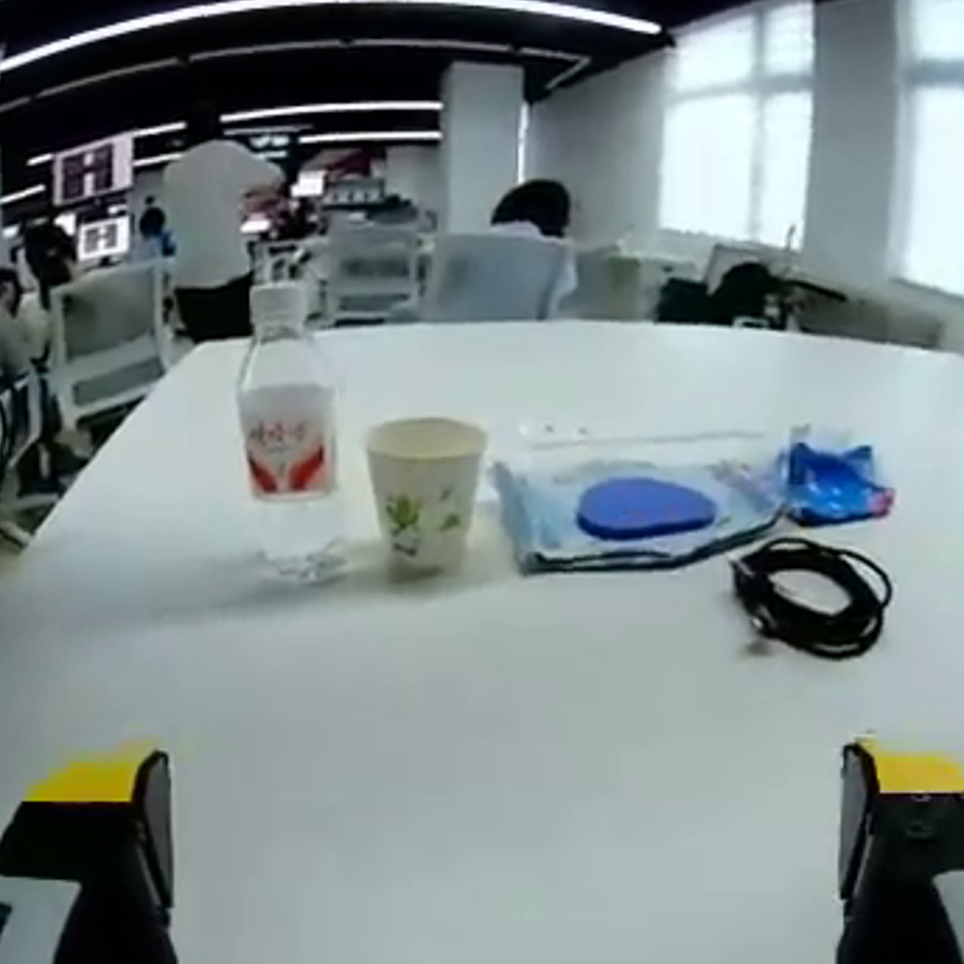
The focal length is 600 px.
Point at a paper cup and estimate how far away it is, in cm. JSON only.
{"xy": [444, 472], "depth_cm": 34.2}
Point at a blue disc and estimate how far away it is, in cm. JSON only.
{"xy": [617, 508], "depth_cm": 42.5}
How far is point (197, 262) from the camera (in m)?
2.32
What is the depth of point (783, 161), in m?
2.85
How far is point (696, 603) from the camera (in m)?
0.34
